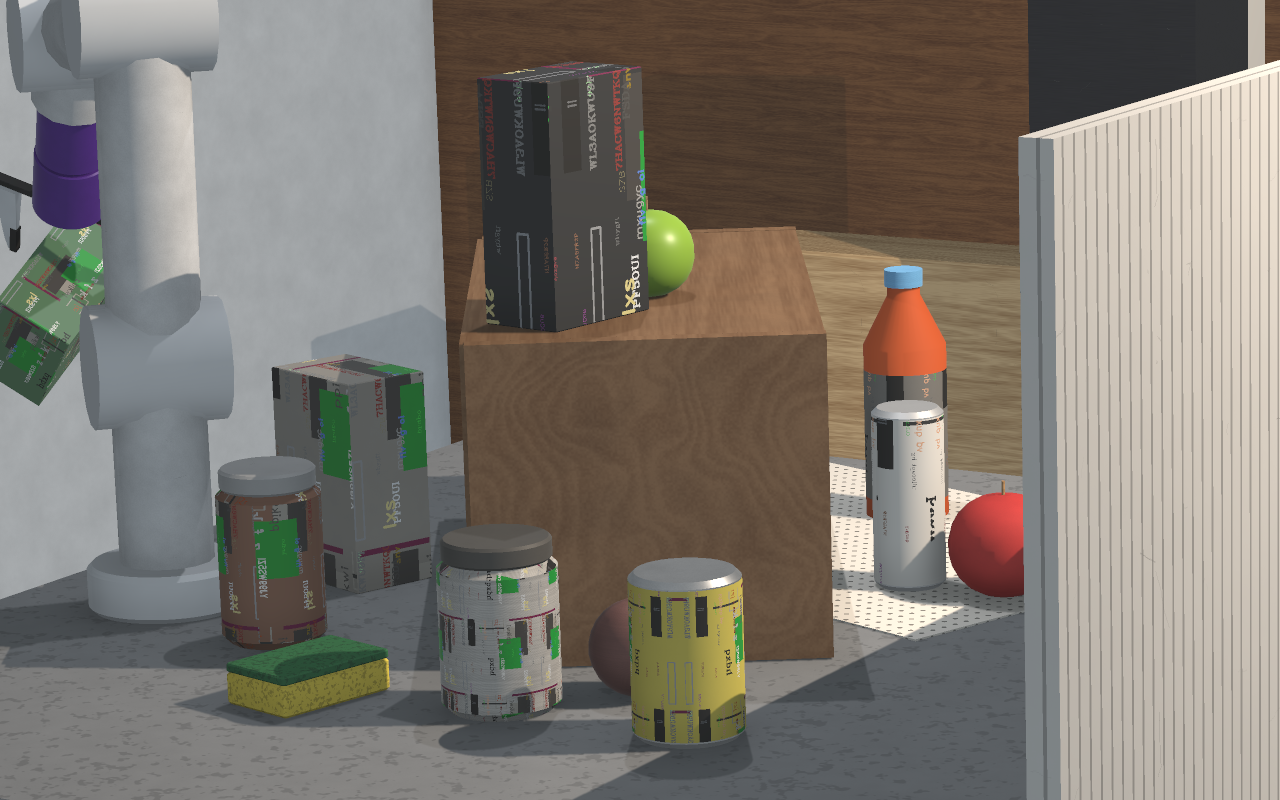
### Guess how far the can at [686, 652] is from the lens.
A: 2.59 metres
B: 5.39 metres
A

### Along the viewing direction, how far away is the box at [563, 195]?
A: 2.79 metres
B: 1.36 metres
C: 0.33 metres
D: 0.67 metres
A

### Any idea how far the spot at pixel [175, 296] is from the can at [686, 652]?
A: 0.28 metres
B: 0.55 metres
B

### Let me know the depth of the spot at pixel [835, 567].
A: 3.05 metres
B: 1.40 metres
A

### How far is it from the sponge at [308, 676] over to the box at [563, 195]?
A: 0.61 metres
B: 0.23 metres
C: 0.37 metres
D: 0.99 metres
C

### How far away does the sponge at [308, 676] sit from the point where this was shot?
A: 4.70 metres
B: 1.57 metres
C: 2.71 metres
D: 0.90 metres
C

